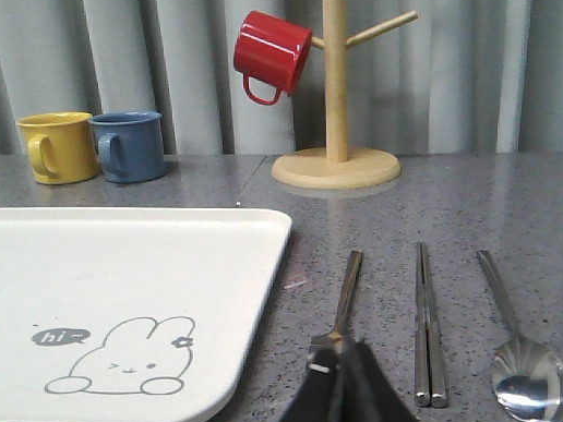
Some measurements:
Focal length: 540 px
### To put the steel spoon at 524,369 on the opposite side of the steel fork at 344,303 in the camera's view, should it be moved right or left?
left

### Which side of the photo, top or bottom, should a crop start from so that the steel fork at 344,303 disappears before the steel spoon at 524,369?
top

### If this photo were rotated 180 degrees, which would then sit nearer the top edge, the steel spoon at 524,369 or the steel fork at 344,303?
the steel spoon

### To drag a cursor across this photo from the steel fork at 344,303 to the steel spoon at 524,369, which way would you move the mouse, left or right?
right

